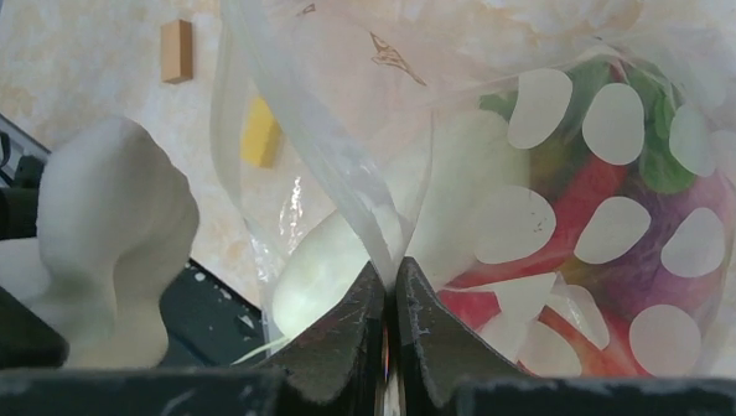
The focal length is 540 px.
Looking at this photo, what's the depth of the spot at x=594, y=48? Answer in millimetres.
289 millimetres

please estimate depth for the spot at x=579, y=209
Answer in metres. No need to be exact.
0.19 metres

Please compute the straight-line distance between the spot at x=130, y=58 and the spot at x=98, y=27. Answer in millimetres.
66 millimetres

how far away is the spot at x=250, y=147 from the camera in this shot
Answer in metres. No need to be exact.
0.42 metres

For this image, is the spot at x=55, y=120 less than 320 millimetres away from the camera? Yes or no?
no

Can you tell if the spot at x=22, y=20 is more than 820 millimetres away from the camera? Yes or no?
no

